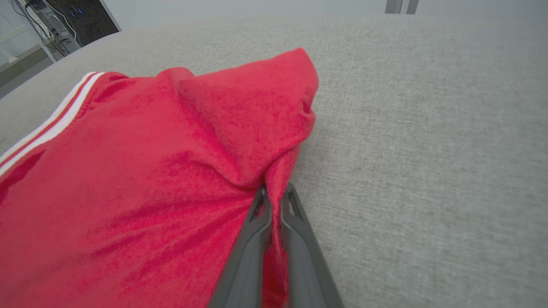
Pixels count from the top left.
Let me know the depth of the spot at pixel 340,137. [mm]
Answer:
147 millimetres
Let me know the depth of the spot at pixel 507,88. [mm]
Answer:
151 millimetres
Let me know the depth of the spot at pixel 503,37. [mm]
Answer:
167 millimetres
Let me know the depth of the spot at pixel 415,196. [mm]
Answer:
112 millimetres
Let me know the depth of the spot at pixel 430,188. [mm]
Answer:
113 millimetres
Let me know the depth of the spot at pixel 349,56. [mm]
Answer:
184 millimetres
